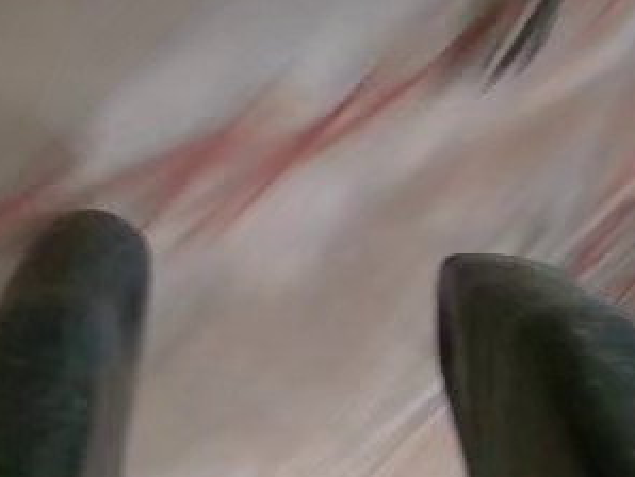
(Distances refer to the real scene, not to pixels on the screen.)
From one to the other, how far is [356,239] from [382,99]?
0.04 m

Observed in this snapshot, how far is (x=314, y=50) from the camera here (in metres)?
0.11

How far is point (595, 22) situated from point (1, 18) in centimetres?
12.1

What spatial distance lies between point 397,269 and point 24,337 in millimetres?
115

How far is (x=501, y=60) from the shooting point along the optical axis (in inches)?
5.68

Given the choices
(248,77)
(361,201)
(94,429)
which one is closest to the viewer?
(94,429)

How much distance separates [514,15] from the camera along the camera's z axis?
13.5 centimetres

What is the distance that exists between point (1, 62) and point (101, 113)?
0.59 inches

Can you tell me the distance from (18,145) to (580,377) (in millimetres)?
56

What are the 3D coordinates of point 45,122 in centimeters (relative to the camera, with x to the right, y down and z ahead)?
(-2.7, -1.2, 8.5)

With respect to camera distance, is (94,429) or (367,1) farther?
(367,1)

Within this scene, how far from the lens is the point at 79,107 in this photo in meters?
0.09

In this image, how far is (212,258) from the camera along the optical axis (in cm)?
12.8

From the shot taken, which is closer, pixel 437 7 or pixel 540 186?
pixel 437 7

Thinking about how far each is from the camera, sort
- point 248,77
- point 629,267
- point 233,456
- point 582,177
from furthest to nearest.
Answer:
1. point 629,267
2. point 582,177
3. point 233,456
4. point 248,77

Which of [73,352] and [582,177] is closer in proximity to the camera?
[73,352]

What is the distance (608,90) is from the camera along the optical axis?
0.654 ft

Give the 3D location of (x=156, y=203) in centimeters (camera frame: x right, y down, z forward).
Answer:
(-2.0, -0.4, 10.8)

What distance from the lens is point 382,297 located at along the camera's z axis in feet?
0.63

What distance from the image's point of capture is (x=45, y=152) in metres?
0.09

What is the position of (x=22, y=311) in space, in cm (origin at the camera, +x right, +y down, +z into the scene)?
(-2.9, 0.7, 8.3)

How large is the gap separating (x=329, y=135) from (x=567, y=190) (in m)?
0.13

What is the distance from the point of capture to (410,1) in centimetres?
11.2
